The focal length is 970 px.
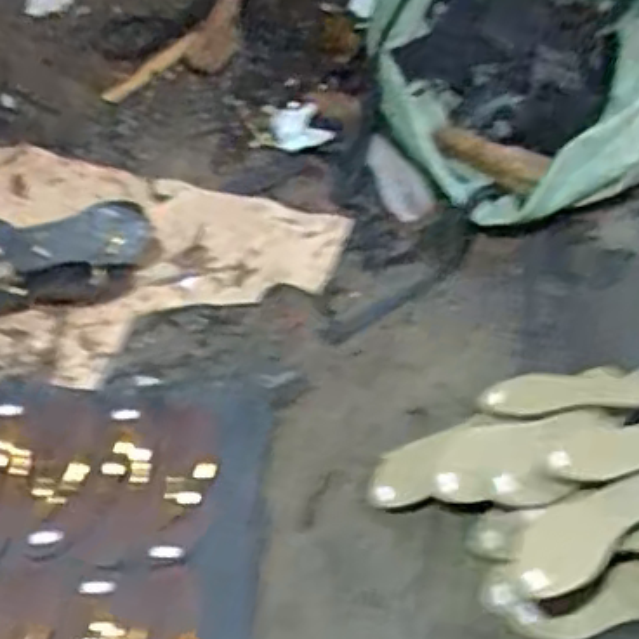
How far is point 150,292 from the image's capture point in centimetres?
150.8

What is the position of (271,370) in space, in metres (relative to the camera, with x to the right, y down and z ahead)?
(-0.070, 0.075, 1.425)

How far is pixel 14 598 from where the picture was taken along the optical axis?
123.0 centimetres

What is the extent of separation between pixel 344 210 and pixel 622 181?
1.451 ft

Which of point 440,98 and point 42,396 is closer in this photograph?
point 42,396

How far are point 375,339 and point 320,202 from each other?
283 millimetres

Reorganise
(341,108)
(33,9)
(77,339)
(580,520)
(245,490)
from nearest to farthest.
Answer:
(580,520) → (245,490) → (77,339) → (341,108) → (33,9)

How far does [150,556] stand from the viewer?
1.260 m

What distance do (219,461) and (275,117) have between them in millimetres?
704

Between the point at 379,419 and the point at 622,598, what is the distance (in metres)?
0.390

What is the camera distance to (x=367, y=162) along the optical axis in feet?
5.234

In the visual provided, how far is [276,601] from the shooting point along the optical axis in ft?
4.028

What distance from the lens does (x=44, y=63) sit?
186.5 cm

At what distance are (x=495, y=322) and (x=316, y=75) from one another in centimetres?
69.5

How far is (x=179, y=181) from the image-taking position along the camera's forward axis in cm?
165.9

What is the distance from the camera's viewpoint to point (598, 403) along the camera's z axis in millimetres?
1271

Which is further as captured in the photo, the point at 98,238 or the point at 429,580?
the point at 98,238

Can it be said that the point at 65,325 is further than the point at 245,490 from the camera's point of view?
Yes

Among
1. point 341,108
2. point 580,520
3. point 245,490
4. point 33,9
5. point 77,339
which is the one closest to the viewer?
point 580,520

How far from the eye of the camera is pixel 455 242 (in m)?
1.533

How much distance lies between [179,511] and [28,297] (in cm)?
44.3

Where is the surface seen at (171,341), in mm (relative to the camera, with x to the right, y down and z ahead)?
(-223, 32, 1470)

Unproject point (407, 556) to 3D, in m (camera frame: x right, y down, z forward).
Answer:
(0.111, 0.299, 1.233)
